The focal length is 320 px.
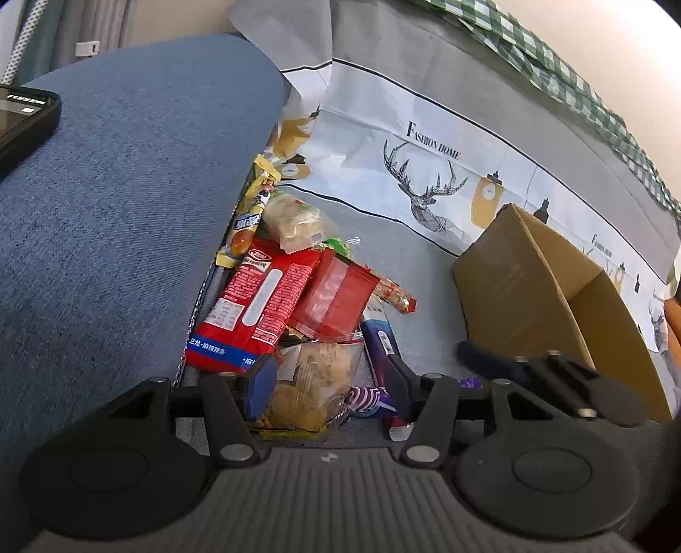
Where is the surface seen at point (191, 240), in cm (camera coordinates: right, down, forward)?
(-6.8, -2.2, 14.2)

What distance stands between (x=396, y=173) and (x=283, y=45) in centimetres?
29.7

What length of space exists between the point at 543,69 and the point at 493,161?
0.249 m

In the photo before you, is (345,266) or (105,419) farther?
(345,266)

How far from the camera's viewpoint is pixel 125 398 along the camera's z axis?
7.6 cm

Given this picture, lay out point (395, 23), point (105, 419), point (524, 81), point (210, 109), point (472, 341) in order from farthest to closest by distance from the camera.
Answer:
1. point (524, 81)
2. point (395, 23)
3. point (472, 341)
4. point (210, 109)
5. point (105, 419)

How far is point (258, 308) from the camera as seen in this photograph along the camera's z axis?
232mm

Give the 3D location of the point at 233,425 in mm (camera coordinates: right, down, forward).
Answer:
(-24, 34, 69)

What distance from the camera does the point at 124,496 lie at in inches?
1.57

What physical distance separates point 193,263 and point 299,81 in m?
0.334

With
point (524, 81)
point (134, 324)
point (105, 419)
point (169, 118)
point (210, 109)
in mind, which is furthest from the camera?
point (524, 81)

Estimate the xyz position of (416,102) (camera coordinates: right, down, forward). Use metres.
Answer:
(0.149, -0.321, 0.477)

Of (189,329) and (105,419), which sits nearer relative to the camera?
(105,419)

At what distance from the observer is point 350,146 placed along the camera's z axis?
0.506 metres

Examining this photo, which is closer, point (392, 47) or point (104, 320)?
point (104, 320)

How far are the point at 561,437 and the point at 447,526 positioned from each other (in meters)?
0.037

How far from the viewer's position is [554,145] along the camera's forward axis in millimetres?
521

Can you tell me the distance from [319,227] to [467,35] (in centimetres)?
49.3

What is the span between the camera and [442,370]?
300 mm

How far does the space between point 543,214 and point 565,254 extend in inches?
10.74

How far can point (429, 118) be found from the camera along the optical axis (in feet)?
1.626

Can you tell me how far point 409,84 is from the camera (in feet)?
1.498

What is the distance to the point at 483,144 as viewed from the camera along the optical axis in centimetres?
52.3
